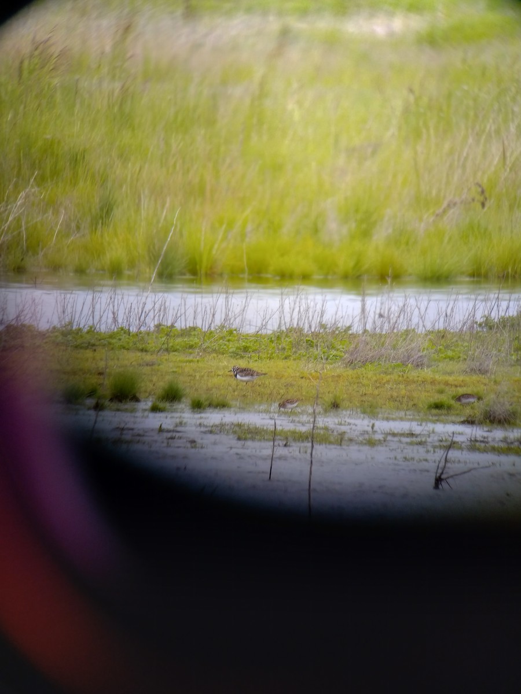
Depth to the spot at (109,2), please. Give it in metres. 5.13 m
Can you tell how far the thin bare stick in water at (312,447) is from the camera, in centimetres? 489 cm
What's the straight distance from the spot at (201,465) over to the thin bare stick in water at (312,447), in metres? 0.64 m
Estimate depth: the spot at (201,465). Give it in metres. 4.97 m
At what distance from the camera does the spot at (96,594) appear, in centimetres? 476 cm
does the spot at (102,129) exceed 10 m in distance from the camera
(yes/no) no
